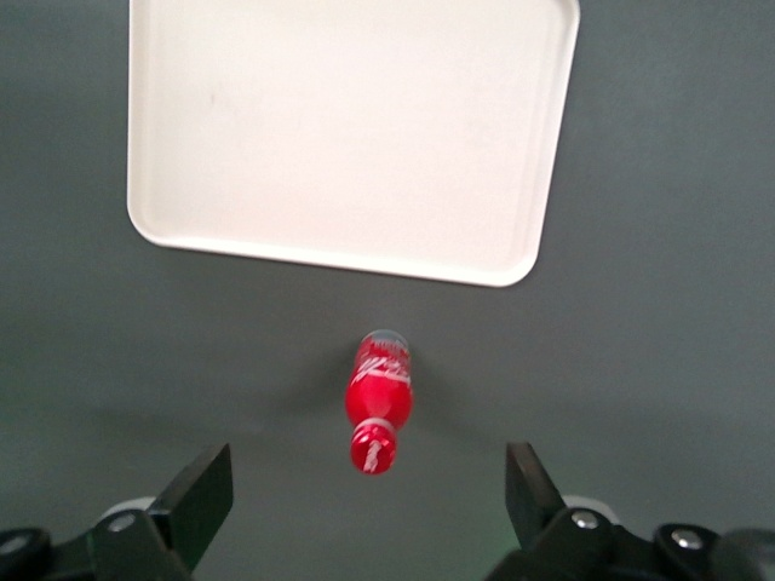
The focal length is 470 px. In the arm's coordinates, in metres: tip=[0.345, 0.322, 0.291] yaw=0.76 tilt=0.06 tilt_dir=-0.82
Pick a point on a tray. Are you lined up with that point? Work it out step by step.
Tray: at (533, 248)
Going straight down, the gripper lands at: (384, 288)
Error right in the image ≈ 0.141 m
Error up in the image ≈ 0.036 m
Image right, in the arm's axes = (cos(yaw), sin(yaw)) = (cos(0.76), sin(0.76)) = (0.725, 0.689)
Image up, in the arm's axes = (-sin(yaw), cos(yaw)) = (-0.689, 0.725)
Move = error right · image right + error up · image up = 0.141 · (0.725, 0.689) + 0.036 · (-0.689, 0.725) = (0.077, 0.123) m
Goal = tip + move = (0.345, 0.322) + (0.077, 0.123) = (0.422, 0.445) m
Distance to move = √(0.077² + 0.123²) = 0.145 m
Lined up (within 0.02 m)? 0.145 ≥ 0.02, so no
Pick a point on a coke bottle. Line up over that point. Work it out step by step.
Coke bottle: at (377, 401)
Going straight down, the gripper lands at: (384, 288)
Error right in the image ≈ -0.004 m
Error up in the image ≈ -0.055 m
Image right, in the arm's axes = (cos(yaw), sin(yaw)) = (cos(0.76), sin(0.76)) = (0.725, 0.689)
Image up, in the arm's axes = (-sin(yaw), cos(yaw)) = (-0.689, 0.725)
Move = error right · image right + error up · image up = -0.004 · (0.725, 0.689) + (-0.055) · (-0.689, 0.725) = (0.035, -0.043) m
Goal = tip + move = (0.345, 0.322) + (0.035, -0.043) = (0.380, 0.279) m
Distance to move = √(0.035² + (-0.043)²) = 0.055 m
Lined up already (within 0.02 m)? 0.055 ≥ 0.02, so no
